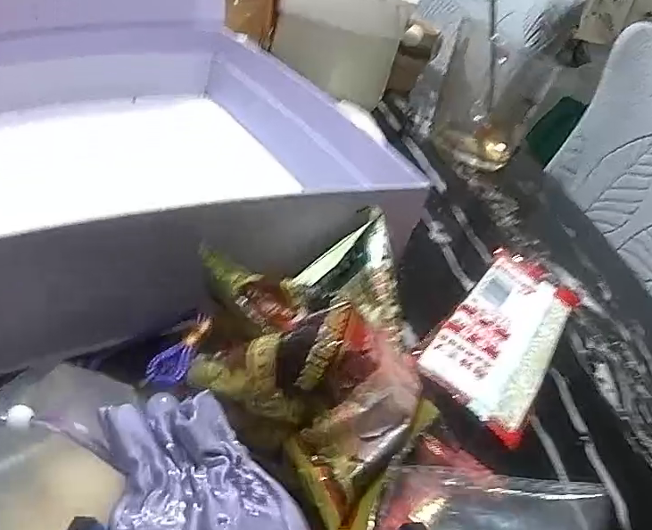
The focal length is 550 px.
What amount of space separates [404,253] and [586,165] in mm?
323

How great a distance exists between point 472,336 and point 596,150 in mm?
364

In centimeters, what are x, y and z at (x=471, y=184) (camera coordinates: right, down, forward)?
(11.2, -6.5, 41.1)

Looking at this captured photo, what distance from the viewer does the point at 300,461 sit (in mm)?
144

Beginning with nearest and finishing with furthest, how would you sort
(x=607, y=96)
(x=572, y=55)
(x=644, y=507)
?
(x=644, y=507) < (x=607, y=96) < (x=572, y=55)

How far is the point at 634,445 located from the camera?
9.46 inches

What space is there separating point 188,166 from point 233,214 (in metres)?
0.13

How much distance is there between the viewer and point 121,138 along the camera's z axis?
309 mm

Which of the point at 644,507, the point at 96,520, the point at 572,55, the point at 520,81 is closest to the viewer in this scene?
the point at 96,520

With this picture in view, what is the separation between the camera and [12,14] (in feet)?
0.91

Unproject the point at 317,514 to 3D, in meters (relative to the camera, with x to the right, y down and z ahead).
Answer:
(-0.001, 0.067, 0.138)

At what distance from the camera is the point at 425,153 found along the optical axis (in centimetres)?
42.9

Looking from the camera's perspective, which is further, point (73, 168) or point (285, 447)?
point (73, 168)

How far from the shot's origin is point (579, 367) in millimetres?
273

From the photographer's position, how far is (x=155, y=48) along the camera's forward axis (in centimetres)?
34.3

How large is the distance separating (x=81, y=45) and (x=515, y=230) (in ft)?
1.03

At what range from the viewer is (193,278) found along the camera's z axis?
0.19 meters

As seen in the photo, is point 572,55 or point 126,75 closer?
point 126,75

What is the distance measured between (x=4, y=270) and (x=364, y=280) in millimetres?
126

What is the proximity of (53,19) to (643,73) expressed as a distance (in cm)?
50.9

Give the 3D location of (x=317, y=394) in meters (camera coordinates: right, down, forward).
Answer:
(-0.002, 0.035, 0.146)

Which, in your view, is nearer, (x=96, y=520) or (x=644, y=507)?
(x=96, y=520)

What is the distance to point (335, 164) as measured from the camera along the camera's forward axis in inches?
11.39
